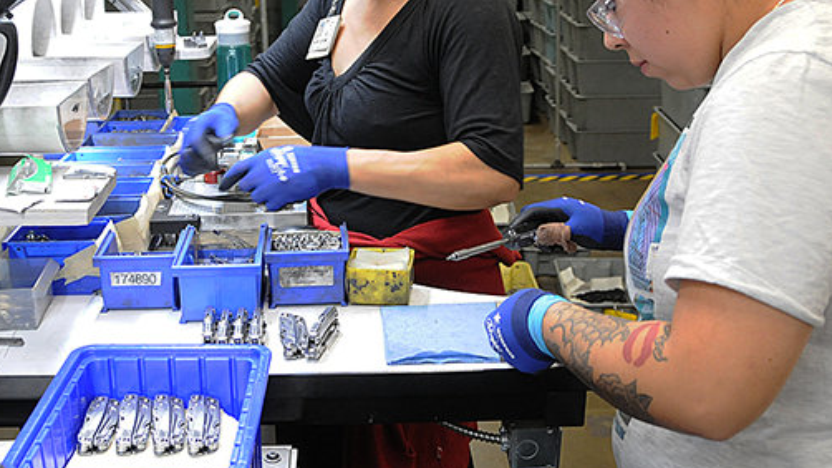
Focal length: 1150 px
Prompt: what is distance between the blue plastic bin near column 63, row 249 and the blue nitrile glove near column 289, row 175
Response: Best guess: 1.1 feet.

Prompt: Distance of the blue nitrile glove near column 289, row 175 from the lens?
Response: It's 4.9 feet away.

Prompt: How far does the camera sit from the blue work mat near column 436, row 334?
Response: About 4.6 feet.

